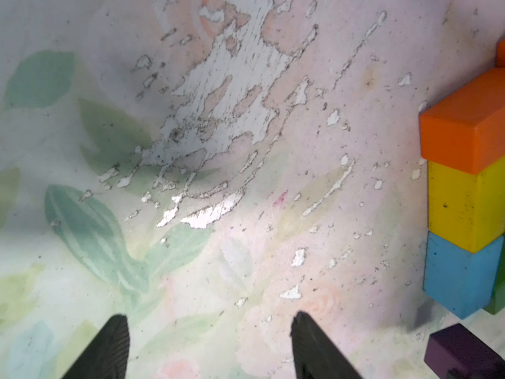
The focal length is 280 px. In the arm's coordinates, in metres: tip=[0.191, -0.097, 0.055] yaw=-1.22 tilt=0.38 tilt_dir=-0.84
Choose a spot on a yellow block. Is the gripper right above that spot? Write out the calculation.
Yellow block: pixel (468, 201)
Where the gripper would land: (181, 237)
Gap right in the image ≈ 0.163 m
Gap up in the image ≈ -0.001 m
Image right, in the arm's axes = (cos(yaw), sin(yaw)) = (cos(-1.22), sin(-1.22)) = (0.344, -0.939)
Image up, in the arm's axes = (-sin(yaw), cos(yaw)) = (0.939, 0.344)
Move = gap right * image right + gap up * image up = 0.163 * (0.344, -0.939) + (-0.001) * (0.939, 0.344) = (0.055, -0.153) m
Target = tip + move = (0.191, -0.097) + (0.055, -0.153) = (0.246, -0.250) m
Length of the move = sqrt(0.055^2 + (-0.153)^2) = 0.163 m
Lined up (within 0.02 m)? 0.163 >= 0.02, so no
